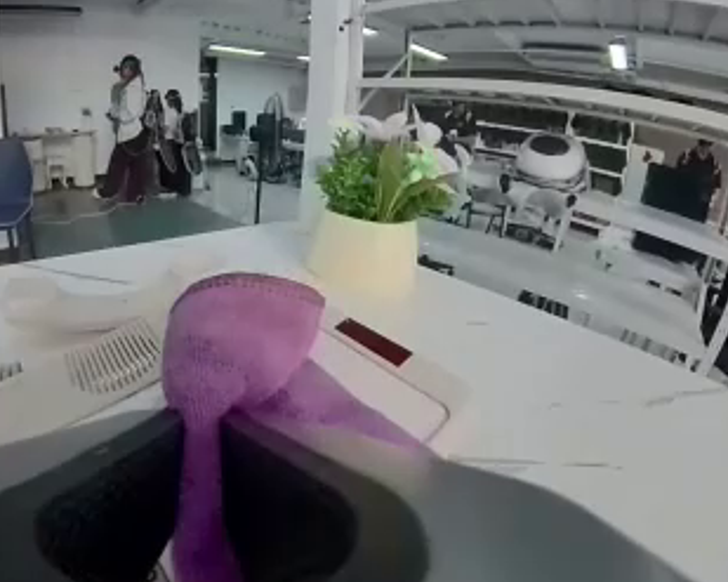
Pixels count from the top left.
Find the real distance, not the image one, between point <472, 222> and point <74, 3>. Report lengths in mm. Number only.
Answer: 5467
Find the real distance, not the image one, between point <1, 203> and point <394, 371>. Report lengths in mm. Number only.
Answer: 2268
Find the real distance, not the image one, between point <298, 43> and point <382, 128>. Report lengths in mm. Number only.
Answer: 6129
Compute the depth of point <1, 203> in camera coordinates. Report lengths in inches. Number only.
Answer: 47.9
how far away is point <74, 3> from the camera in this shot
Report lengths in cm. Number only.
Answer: 241.0
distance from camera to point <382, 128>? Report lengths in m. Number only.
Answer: 0.345
